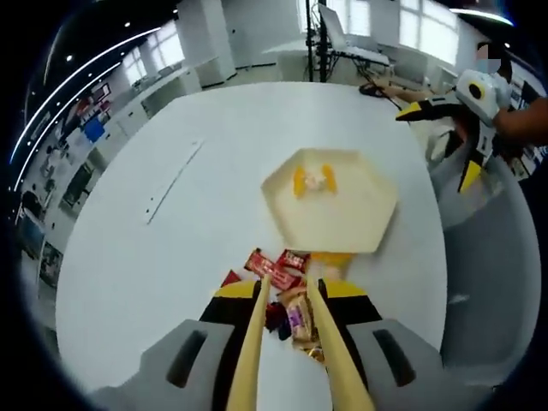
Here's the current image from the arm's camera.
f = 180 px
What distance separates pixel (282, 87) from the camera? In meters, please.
0.629

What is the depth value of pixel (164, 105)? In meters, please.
2.212

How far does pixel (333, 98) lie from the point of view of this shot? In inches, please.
21.0

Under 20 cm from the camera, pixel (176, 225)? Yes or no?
no

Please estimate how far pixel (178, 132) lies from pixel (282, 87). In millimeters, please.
438

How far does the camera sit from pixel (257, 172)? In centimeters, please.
35.4

